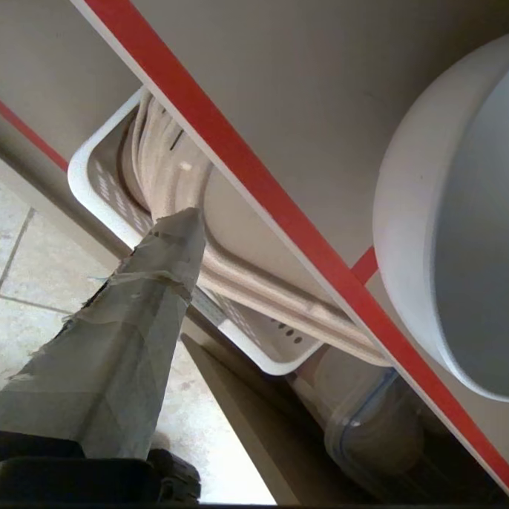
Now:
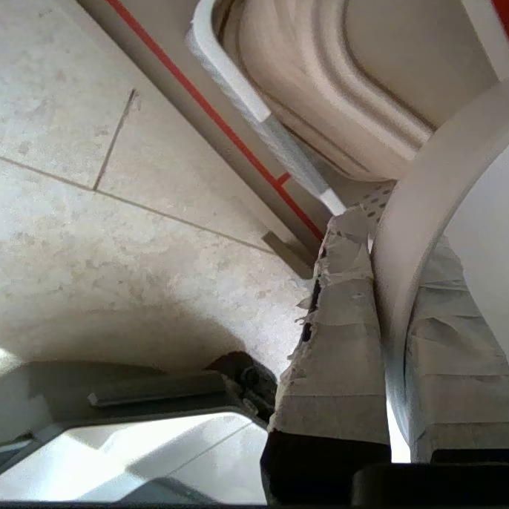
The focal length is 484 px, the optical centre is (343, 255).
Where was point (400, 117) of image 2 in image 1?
[269, 290]
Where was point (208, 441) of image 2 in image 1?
out of view
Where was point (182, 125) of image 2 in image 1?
[84, 238]
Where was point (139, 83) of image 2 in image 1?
[33, 200]
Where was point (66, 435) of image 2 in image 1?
out of view
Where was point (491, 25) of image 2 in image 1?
[313, 270]
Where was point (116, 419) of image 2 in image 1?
out of view
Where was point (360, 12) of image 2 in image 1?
[218, 199]
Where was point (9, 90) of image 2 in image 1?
out of view
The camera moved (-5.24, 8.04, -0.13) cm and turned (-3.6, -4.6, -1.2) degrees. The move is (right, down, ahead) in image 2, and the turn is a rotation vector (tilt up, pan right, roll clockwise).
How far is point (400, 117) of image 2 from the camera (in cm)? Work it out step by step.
Match in image 1: (269, 290)
Lens distortion: small
Corrected for the turn = (269, 290) rotated by (3.6, 4.6, 1.2) degrees = (308, 258)
Shift in y = 258 − 117 = 141 px
Pixels from centre = 258 − 255 = 3 px
Depth = (focal length × move down − pixels from centre × move ahead) ÷ shift = (484 × 8.04 − 3 × (-0.13)) ÷ 141 = (3891.36 − (-0.39)) ÷ 141 = 3891.75 ÷ 141 = 27.6 cm
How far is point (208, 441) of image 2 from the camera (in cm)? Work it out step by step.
Match in image 1: out of view, so can't triangulate
Estimated depth ≈ 46.4 cm
